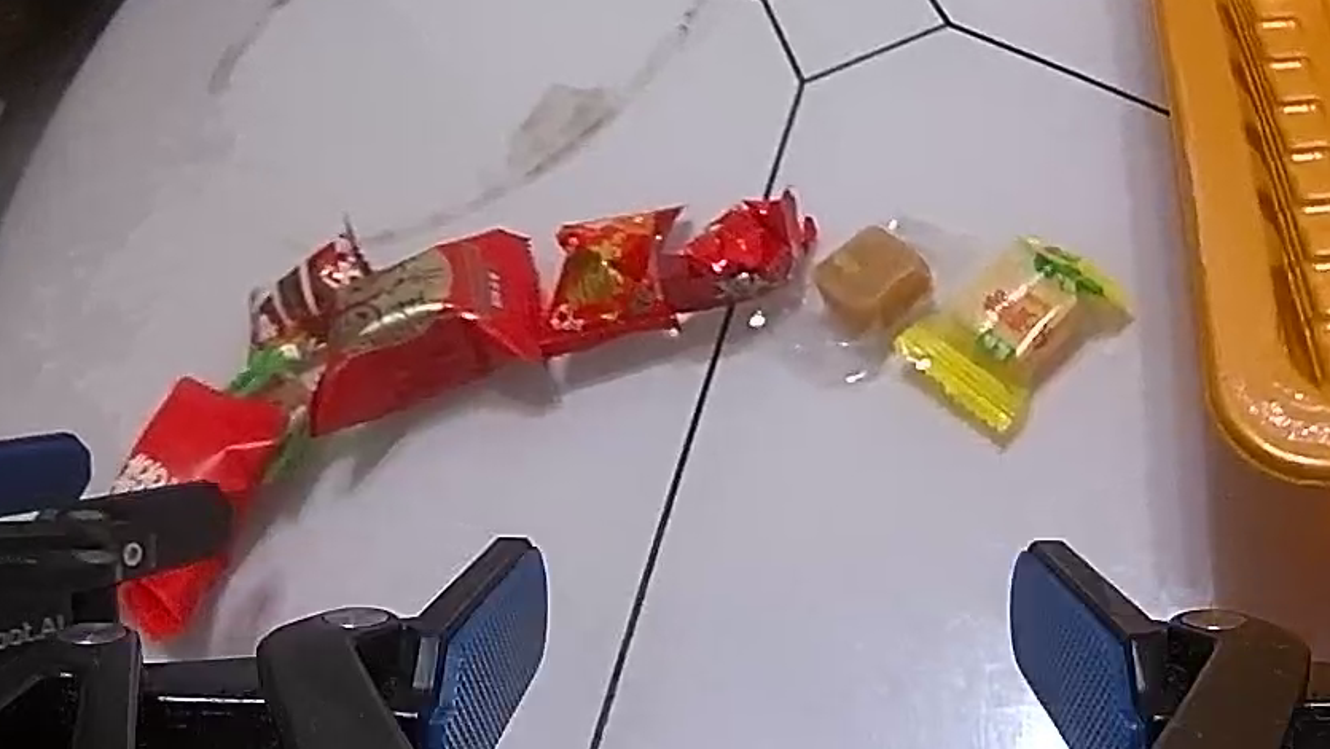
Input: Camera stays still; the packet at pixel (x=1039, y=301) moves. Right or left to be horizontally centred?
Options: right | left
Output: left
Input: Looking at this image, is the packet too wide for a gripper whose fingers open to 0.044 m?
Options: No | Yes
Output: No
